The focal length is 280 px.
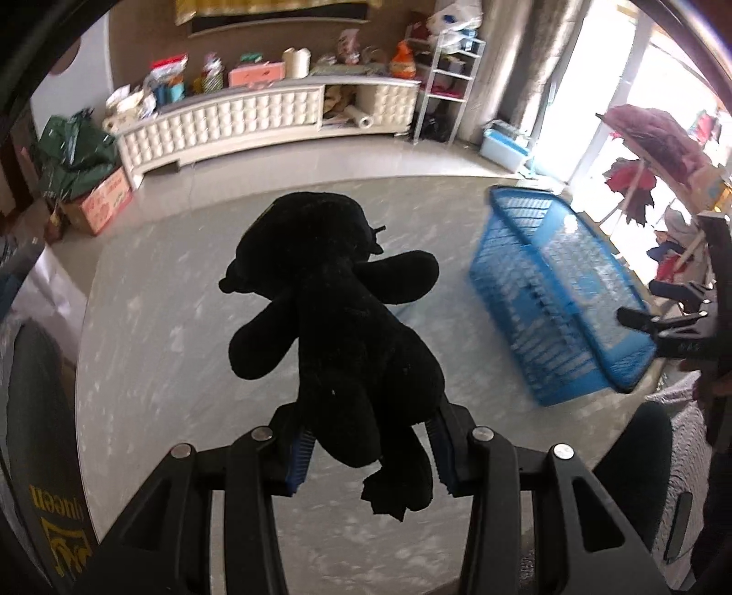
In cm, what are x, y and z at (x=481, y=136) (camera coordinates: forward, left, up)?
(160.6, -78.2, 120.6)

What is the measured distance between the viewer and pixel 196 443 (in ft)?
0.698

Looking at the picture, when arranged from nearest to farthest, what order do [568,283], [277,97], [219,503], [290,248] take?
[290,248] → [219,503] → [568,283] → [277,97]

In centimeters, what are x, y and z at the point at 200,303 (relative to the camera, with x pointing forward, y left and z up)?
(29.3, 20.4, 0.5)

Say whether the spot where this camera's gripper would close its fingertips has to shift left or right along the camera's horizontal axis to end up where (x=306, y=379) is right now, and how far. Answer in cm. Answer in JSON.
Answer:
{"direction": "left", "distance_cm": 1.9}

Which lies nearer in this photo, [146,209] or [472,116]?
[146,209]

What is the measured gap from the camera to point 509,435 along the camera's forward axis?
25.7 cm

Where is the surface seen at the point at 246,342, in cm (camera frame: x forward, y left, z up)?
(9.1, 4.3, -1.2)

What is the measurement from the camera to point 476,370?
298mm

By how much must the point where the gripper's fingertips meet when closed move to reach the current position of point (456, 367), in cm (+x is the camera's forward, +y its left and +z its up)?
(16.6, -9.6, -3.1)

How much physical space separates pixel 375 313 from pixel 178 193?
140.1cm

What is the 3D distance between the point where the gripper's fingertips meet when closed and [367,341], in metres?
0.049

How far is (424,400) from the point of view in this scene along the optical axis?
0.086m

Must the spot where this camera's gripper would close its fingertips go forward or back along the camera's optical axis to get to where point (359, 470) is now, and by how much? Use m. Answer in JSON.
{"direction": "forward", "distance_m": 0.096}

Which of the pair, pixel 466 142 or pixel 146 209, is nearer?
pixel 146 209

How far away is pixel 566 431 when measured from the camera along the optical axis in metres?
0.262

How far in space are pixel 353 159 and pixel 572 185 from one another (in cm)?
156.5

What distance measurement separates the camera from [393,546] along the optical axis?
187mm

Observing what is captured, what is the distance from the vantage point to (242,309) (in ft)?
0.981

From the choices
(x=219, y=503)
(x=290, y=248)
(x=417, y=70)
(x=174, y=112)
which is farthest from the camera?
(x=417, y=70)

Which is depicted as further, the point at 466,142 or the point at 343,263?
the point at 466,142

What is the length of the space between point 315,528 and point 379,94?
1760 millimetres

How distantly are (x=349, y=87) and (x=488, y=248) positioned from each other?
169.8 cm

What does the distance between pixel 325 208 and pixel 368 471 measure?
227mm

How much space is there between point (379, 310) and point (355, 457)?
0.156 feet

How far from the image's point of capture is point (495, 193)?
272mm

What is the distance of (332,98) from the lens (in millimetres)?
1319
